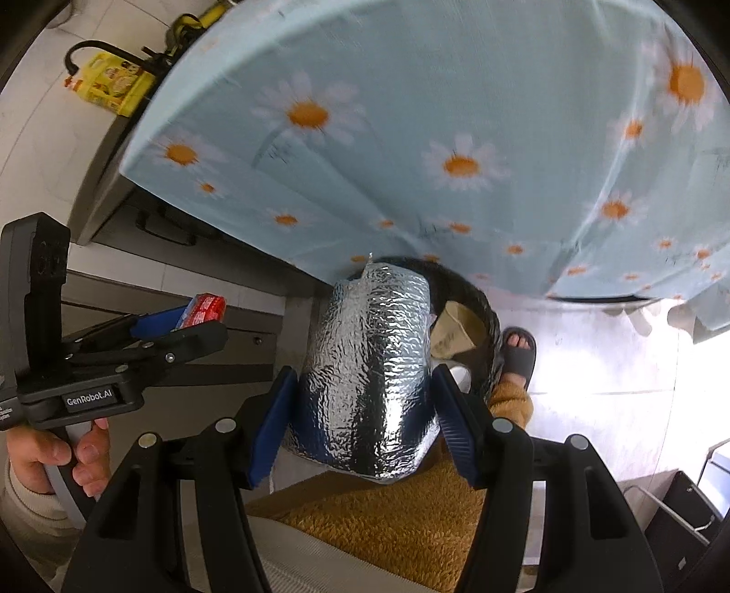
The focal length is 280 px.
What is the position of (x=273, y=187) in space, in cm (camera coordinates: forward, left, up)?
(19.3, 6.6, 8.8)

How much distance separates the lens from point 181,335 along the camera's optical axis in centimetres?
12.4

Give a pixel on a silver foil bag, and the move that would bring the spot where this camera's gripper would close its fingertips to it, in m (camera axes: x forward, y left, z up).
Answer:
[370,365], offset (-0.029, -0.002, 0.014)

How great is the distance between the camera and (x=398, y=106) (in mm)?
105

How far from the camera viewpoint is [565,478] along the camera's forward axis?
0.159ft

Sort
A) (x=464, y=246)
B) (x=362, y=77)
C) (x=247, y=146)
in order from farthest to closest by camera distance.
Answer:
(x=464, y=246)
(x=247, y=146)
(x=362, y=77)

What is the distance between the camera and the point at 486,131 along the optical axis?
10.8 centimetres

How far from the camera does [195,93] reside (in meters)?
0.092

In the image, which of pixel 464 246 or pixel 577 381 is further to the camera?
pixel 577 381

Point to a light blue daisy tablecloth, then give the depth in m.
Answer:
(456, 137), 0.119 m

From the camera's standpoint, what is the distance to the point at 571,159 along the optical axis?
10.4 centimetres

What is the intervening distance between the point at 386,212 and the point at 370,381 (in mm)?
164

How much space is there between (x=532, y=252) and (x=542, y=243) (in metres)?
0.022

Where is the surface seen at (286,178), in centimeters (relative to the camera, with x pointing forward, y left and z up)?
(18.1, 5.3, 8.9)

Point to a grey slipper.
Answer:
(518,351)

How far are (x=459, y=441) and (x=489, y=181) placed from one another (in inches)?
5.80

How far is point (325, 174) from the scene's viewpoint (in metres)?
0.174

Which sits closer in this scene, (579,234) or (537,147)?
(537,147)

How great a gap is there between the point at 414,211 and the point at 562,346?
736 mm

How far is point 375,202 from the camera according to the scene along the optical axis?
0.677 ft
